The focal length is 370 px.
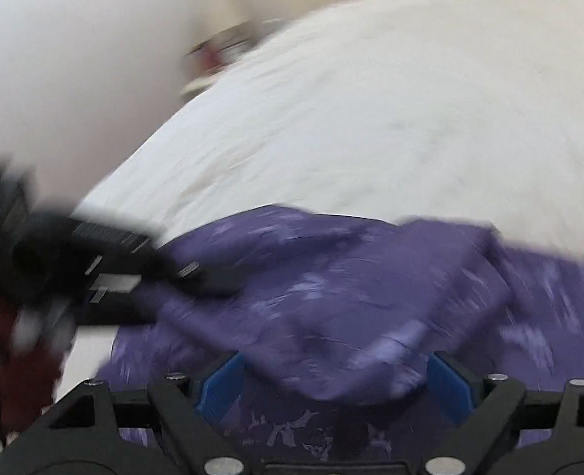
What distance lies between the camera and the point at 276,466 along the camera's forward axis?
0.056 m

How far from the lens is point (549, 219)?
28.4cm

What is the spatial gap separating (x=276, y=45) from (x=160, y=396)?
129.8cm

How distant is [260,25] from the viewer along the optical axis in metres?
1.638

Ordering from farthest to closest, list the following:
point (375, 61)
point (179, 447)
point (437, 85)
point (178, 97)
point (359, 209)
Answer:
1. point (178, 97)
2. point (375, 61)
3. point (437, 85)
4. point (359, 209)
5. point (179, 447)

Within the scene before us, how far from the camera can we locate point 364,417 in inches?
6.96

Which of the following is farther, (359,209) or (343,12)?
(343,12)

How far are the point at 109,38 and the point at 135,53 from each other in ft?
0.497

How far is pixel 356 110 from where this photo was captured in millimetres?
595

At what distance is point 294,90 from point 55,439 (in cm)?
80.0

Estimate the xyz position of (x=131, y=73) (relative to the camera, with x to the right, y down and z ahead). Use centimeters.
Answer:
(-74.0, -74.8, 147.4)

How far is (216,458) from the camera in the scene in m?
0.058

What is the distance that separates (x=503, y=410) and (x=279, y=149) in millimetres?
556

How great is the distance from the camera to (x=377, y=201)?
40.5cm

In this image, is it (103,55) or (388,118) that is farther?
(103,55)

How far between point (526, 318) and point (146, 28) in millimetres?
1831

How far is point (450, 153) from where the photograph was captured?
1.361ft

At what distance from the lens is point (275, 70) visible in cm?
94.7

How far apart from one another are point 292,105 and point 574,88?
51.4 centimetres

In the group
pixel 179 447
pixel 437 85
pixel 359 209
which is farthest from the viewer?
pixel 437 85

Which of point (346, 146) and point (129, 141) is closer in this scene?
point (346, 146)

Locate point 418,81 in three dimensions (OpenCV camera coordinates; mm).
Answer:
(216, -283, 599)

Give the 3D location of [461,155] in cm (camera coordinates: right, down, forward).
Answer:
(19.8, -10.2, 40.5)
